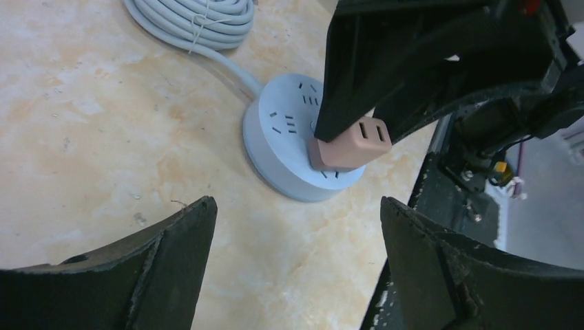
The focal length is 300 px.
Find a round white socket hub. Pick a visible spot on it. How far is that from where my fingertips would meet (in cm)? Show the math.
Where the fingertips would meet: pixel (296, 203), depth ≈ 14.9 cm
Round white socket hub: pixel (280, 117), depth ≈ 22.6 cm
Forward = object depth − fingertip depth = 22.6 − 14.9 = 7.7 cm
Right of the fingertips ≈ -1.2 cm
Down from the fingertips ≈ -5.5 cm
Distance = √(forward² + right² + down²) = √(7.7² + (-1.2)² + (-5.5)²) = 9.5 cm
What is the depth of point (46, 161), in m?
0.170
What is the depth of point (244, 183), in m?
0.225
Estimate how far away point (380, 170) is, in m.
0.307
